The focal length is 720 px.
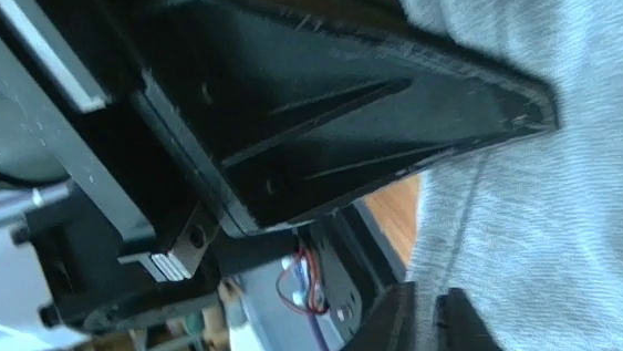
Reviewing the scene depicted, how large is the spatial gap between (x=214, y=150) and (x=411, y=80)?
1.94 inches

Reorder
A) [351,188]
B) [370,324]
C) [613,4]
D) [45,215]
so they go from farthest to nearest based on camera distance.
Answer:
[45,215] → [351,188] → [613,4] → [370,324]

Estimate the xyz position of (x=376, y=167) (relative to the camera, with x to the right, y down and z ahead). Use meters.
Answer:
(0.017, -0.002, 0.181)

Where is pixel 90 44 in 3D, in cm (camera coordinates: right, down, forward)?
(-4.4, -2.6, 15.4)

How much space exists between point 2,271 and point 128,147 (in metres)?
0.255

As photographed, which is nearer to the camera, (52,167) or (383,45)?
(383,45)

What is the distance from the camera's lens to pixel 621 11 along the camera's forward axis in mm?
135

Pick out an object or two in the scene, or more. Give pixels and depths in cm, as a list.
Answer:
- napkin (591, 117): 15.0 cm

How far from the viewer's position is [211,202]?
186mm

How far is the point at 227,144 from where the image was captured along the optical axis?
0.580ft

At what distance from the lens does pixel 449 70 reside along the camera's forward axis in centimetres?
16.2

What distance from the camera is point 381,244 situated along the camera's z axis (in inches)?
14.94

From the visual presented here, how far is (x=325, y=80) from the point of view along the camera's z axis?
170 millimetres

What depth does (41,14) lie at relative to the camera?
0.482ft

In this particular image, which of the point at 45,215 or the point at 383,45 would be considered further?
the point at 45,215

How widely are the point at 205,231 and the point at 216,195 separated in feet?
0.035

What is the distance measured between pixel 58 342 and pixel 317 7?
297 mm

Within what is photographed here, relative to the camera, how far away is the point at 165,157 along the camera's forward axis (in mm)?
185
